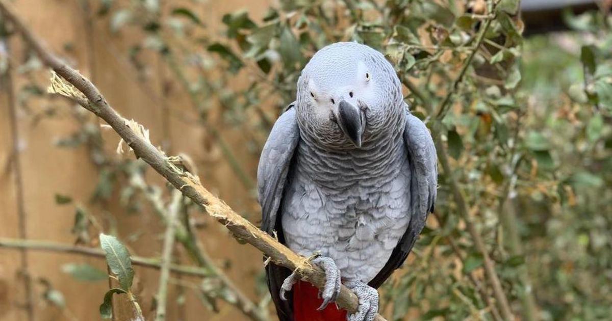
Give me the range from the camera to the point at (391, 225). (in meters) 0.564 meters
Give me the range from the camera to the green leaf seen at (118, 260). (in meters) 0.487 meters
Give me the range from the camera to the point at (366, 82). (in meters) 0.481 meters
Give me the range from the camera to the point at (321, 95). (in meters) 0.480 meters
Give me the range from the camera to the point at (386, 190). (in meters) 0.554 meters
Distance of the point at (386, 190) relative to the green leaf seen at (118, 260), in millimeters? 161 millimeters
